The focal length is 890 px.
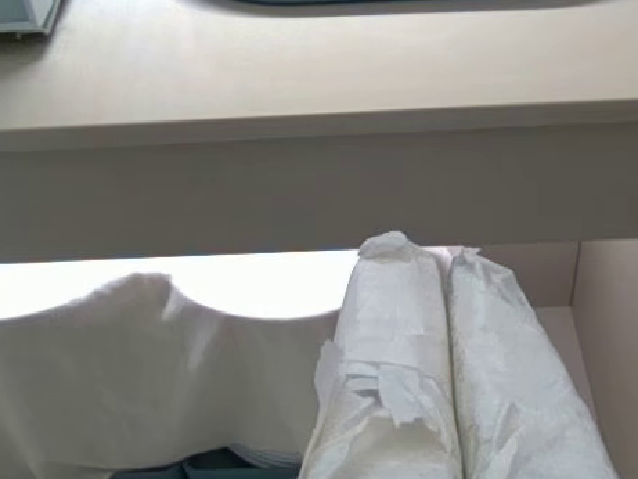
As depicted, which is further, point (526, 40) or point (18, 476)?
point (18, 476)

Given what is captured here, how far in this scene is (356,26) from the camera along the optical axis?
0.561m

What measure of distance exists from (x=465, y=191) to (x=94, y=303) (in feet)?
1.242

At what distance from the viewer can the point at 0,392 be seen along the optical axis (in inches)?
31.02

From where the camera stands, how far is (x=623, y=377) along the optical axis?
30.95 inches

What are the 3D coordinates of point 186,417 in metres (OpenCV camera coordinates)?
(-0.119, 0.160, 0.794)

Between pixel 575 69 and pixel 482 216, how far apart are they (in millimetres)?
97

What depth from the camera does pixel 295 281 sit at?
29.09 inches

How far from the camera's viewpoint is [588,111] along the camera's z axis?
0.475 m

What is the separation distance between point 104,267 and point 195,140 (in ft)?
0.997

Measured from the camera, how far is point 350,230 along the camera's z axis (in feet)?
1.772

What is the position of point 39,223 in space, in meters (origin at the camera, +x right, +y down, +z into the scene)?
(-0.167, -0.008, 0.545)

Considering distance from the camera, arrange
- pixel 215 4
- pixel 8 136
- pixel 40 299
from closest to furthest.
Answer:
pixel 8 136 → pixel 215 4 → pixel 40 299

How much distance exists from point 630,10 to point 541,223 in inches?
5.55

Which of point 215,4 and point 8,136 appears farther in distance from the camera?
point 215,4

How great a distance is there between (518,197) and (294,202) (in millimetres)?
131

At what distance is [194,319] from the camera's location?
743mm

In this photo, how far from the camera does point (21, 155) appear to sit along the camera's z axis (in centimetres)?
51.2

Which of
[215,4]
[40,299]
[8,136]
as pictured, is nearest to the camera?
[8,136]

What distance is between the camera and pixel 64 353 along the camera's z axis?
0.772m

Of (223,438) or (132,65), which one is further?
(223,438)

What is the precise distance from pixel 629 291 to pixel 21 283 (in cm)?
53.1

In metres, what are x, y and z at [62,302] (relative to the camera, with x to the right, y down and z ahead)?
(-0.216, 0.055, 0.764)
